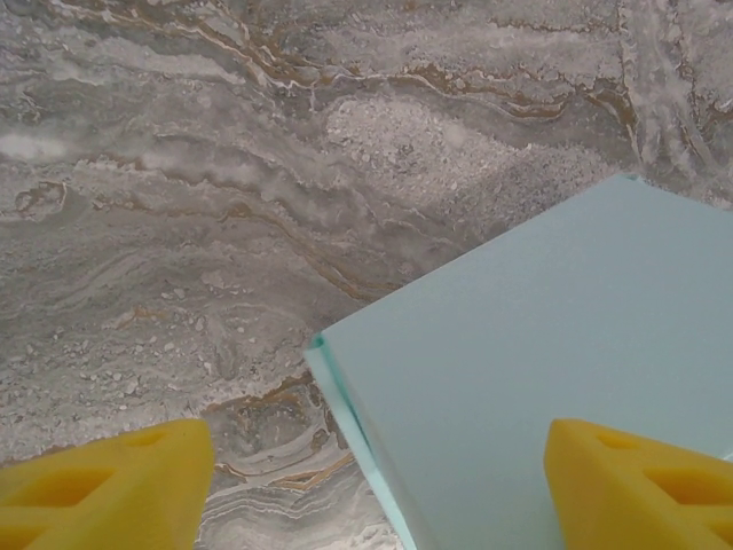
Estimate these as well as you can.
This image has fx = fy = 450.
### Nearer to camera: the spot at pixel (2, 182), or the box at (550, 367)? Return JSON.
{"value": "box at (550, 367)"}

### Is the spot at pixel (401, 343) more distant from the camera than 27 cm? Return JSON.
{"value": false}

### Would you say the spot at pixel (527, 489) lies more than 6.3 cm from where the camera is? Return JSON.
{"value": true}

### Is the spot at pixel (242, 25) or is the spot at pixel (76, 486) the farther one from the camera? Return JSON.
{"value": "spot at pixel (242, 25)"}

